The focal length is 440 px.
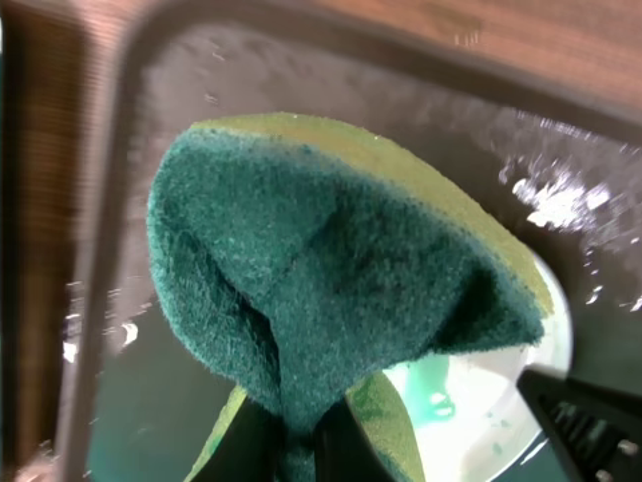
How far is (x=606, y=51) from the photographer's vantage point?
22.5cm

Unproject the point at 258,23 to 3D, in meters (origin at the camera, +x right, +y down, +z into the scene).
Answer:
(-0.027, -0.092, 0.183)

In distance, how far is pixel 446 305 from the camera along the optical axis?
71mm

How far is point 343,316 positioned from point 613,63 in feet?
0.776

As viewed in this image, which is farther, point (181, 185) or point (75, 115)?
point (75, 115)

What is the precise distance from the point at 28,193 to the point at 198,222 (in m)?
0.163

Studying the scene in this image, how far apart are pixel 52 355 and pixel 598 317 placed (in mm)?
312

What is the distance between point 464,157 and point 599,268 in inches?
4.52

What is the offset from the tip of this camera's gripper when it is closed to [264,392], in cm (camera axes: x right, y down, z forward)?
(-0.4, -0.8, -2.1)

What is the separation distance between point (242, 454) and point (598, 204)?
0.835ft

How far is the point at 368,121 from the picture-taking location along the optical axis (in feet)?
0.683

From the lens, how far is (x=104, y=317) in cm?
21.0

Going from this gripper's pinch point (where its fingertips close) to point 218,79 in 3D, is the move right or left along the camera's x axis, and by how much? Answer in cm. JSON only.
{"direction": "left", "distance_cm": 3.9}

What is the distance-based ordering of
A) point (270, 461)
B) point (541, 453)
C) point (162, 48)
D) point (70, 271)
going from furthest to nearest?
point (541, 453) → point (70, 271) → point (162, 48) → point (270, 461)

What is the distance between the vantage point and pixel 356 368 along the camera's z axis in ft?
0.240

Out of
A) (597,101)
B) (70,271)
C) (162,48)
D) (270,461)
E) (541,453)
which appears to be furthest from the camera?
(541,453)

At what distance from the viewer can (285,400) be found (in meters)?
0.073

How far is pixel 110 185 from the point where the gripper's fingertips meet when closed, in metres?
0.145

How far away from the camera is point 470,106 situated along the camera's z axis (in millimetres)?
216

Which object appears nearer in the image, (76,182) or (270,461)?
(270,461)

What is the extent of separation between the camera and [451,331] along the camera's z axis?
0.075m

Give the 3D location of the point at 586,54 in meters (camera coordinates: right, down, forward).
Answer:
(0.133, -0.094, 0.223)

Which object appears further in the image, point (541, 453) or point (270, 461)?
point (541, 453)

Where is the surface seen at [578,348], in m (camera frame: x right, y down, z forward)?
(0.161, 0.067, 0.278)

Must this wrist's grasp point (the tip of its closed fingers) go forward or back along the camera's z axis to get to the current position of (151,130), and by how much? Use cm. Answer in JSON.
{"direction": "forward", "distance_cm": 9.5}

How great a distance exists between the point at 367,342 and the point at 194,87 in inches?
6.18

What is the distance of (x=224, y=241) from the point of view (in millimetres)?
70
